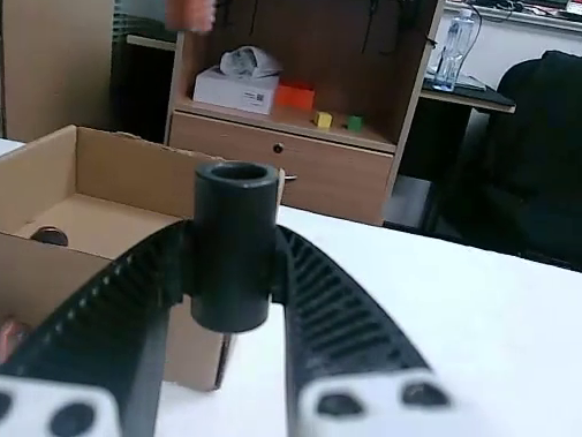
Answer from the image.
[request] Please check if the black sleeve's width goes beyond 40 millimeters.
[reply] nope
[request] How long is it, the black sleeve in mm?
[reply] approx. 40 millimeters
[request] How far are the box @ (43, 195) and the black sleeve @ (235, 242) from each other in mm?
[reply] approx. 255 millimeters
